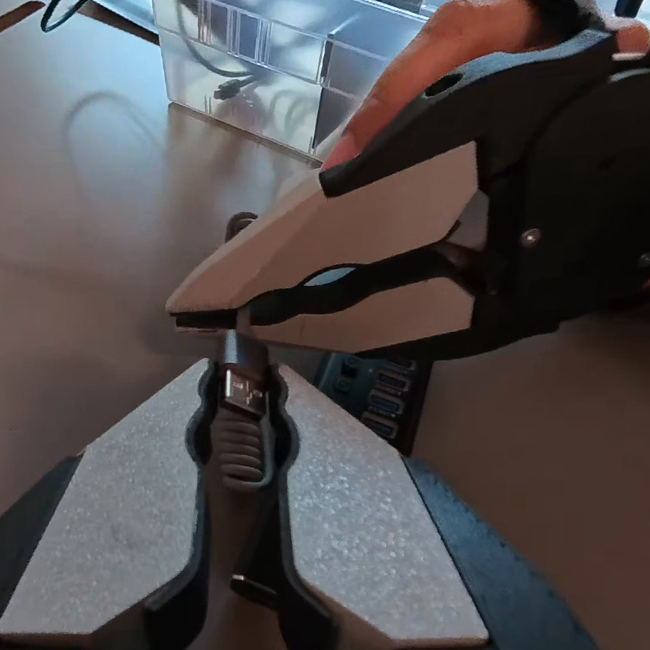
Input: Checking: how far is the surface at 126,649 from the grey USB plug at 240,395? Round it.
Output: 8 centimetres
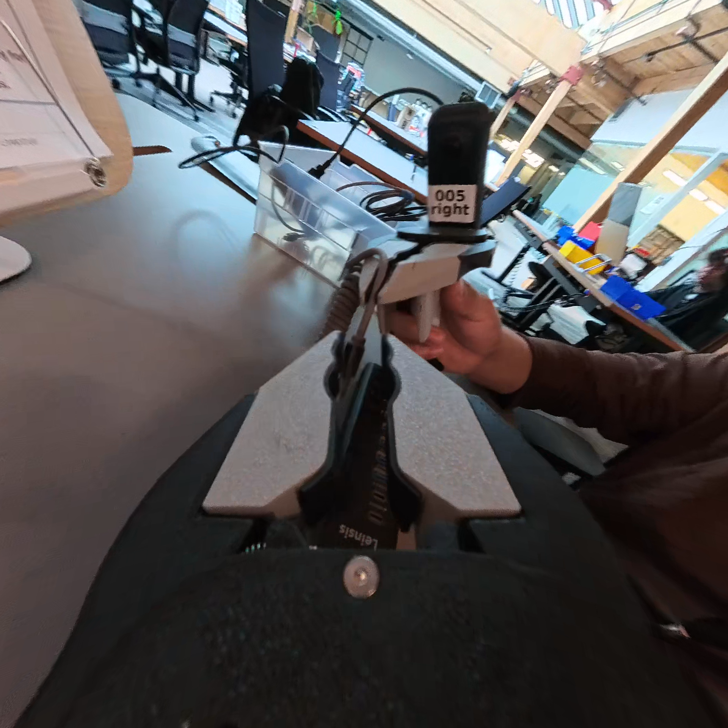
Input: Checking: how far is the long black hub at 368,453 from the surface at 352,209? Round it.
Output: 26 centimetres
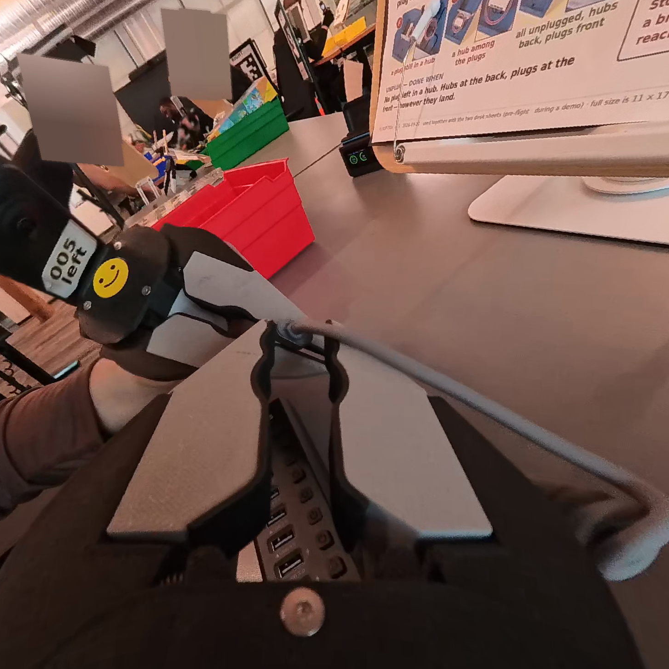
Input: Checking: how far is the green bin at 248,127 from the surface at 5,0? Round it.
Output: 613 centimetres
